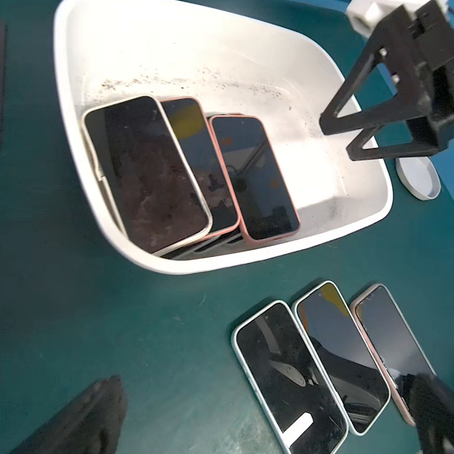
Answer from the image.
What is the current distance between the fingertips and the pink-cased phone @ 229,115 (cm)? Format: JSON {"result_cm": 30.6}
